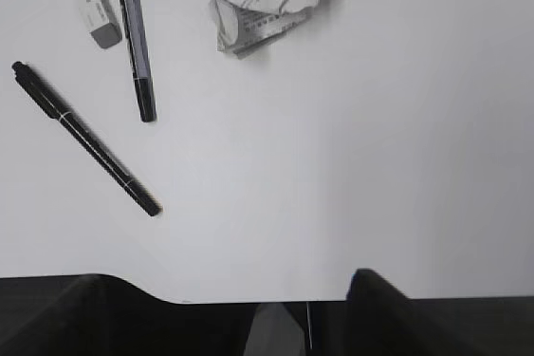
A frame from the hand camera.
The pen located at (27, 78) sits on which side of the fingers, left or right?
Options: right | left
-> left
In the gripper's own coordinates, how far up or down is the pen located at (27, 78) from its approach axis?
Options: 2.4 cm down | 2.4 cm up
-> 2.4 cm up
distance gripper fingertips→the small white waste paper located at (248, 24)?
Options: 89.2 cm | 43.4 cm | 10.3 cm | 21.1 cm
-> 21.1 cm
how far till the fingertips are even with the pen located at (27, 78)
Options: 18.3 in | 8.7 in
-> 8.7 in
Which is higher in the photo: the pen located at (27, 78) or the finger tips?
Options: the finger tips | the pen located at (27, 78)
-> the pen located at (27, 78)
